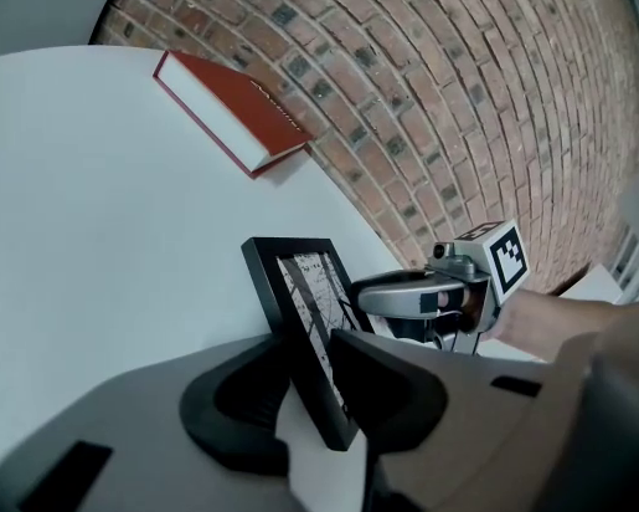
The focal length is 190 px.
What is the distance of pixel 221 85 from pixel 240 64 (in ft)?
0.808

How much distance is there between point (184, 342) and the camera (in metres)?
0.074

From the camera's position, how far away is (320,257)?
182 millimetres

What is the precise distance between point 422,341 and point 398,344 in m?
0.168

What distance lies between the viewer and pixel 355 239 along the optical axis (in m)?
0.356

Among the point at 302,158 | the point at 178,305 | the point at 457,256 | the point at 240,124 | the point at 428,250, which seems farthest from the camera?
the point at 428,250

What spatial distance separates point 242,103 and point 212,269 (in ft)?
0.607

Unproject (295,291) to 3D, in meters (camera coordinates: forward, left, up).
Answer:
(0.140, 0.018, -0.027)

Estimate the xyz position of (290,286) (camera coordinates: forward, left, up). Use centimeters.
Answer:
(13.8, 2.1, -2.3)

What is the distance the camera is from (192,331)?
8.0 cm

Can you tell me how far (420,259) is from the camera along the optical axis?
0.599 m

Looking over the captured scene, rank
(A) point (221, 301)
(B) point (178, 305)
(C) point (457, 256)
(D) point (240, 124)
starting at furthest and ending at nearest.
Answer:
(C) point (457, 256) > (D) point (240, 124) > (A) point (221, 301) > (B) point (178, 305)

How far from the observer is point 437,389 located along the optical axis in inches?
1.87

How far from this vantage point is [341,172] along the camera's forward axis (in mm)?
419

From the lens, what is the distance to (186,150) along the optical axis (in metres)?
0.116

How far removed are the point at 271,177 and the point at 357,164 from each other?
276 mm

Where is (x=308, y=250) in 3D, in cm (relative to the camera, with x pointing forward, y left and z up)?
(17.1, 1.0, 0.5)

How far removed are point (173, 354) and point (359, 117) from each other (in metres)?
0.456

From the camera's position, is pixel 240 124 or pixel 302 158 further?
pixel 302 158

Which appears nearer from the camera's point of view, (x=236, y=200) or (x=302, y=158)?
(x=236, y=200)

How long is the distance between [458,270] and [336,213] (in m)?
0.223

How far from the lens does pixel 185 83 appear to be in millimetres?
111

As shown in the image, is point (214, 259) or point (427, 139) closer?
point (214, 259)
